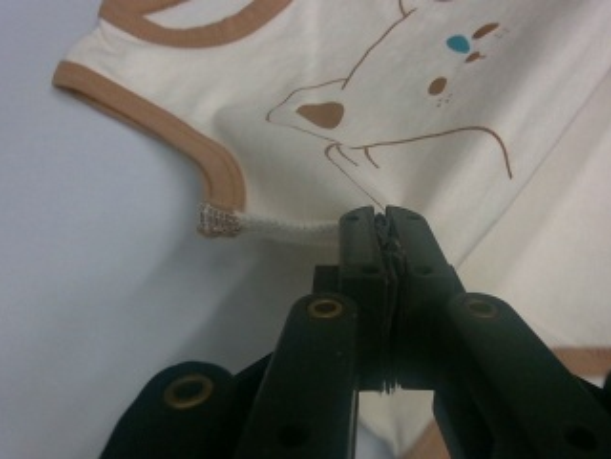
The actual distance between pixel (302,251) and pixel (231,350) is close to 4.8 centimeters.
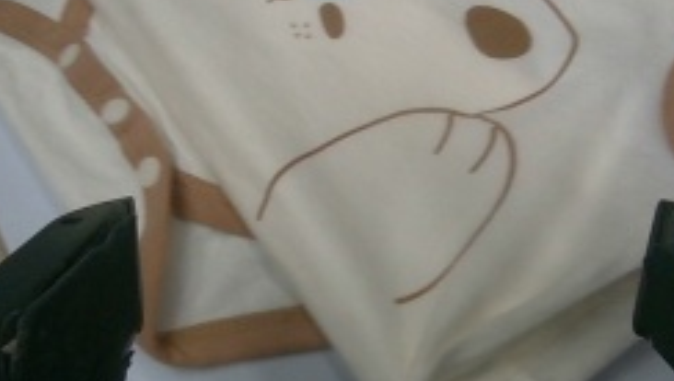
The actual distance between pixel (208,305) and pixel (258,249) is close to 1.9 centimeters.
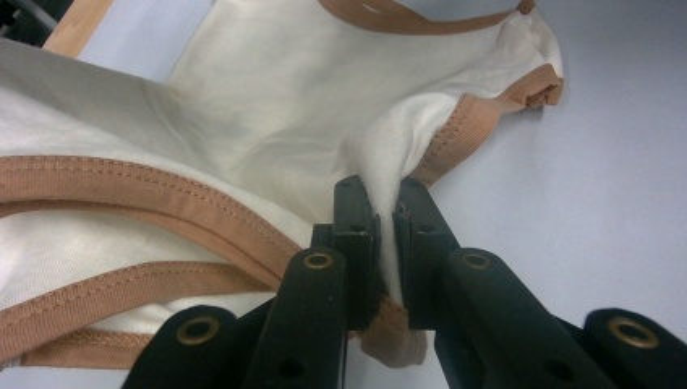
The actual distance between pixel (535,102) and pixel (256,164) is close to 14.2 centimeters.
